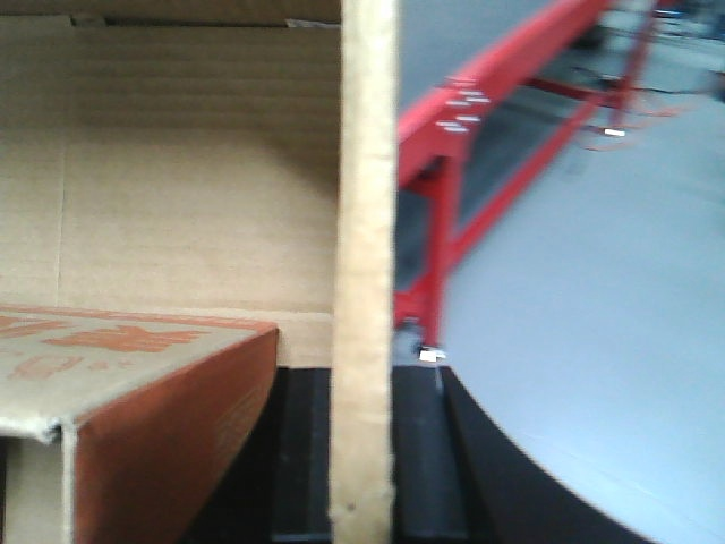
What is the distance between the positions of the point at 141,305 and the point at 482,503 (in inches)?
9.03

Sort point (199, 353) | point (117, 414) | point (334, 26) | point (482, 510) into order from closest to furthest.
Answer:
point (482, 510) → point (117, 414) → point (199, 353) → point (334, 26)

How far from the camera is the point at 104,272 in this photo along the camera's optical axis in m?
0.272

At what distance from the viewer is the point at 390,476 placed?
0.077m

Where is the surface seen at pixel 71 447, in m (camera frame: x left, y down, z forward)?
(0.060, 0.039, 0.116)

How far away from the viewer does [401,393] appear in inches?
3.73

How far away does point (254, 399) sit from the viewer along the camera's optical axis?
0.231m

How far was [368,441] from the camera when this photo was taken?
0.254ft

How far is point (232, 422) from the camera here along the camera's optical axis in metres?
0.206

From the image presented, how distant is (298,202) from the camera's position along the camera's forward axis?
261 mm

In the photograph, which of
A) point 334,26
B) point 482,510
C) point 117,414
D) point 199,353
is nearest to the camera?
point 482,510

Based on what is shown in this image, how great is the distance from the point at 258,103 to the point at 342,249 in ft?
0.647

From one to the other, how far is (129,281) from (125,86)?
0.307ft

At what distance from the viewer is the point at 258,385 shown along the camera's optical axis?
0.236 meters

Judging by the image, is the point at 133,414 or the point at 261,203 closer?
the point at 133,414

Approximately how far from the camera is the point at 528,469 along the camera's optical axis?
0.251ft

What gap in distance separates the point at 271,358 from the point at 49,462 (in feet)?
0.355

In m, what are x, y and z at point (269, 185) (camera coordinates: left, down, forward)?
(0.044, -0.033, 0.261)

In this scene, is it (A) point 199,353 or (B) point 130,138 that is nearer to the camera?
(A) point 199,353

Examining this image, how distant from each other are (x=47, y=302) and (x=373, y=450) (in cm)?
24.6

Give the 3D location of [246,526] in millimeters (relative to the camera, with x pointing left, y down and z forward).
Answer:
(14, 34, 70)

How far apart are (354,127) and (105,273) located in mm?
225

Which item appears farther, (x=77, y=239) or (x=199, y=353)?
(x=77, y=239)
